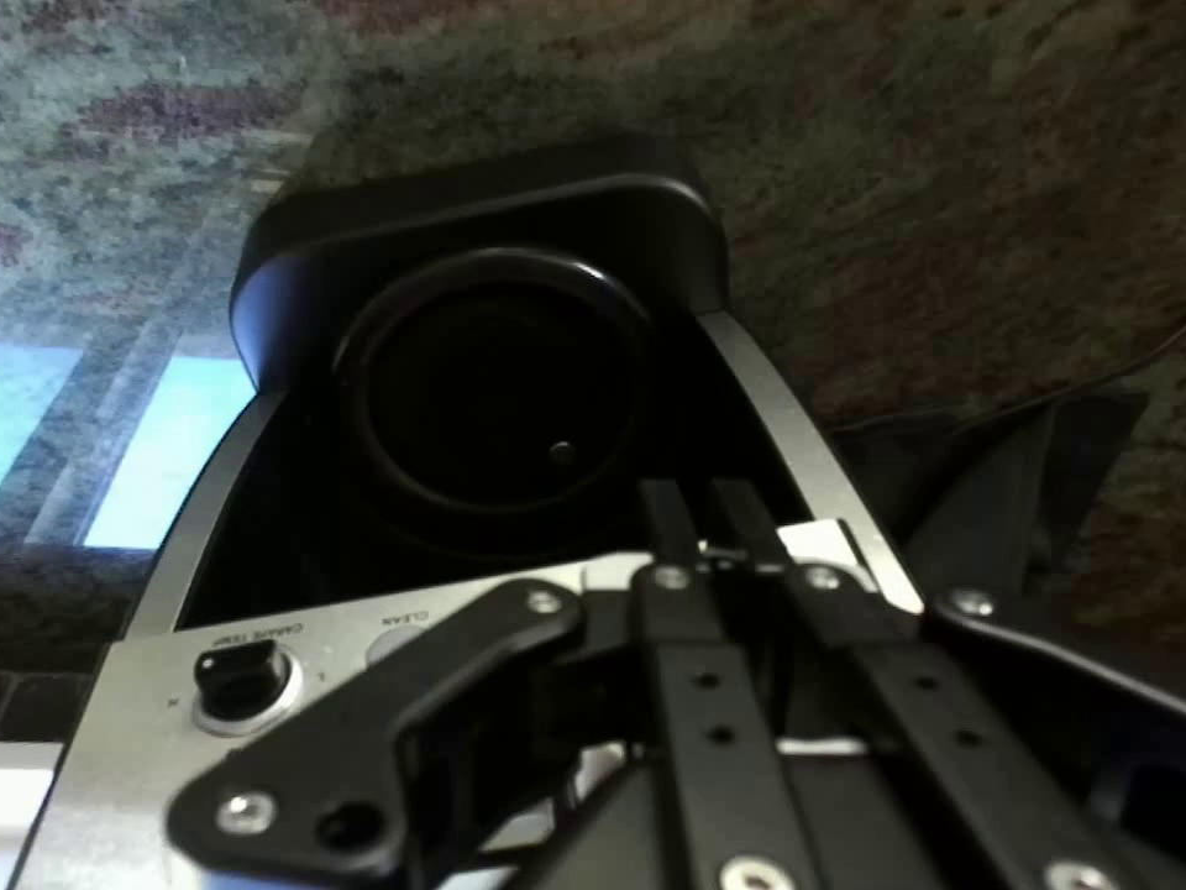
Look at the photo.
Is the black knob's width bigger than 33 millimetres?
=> nope
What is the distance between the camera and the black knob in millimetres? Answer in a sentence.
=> It's about 183 millimetres away.
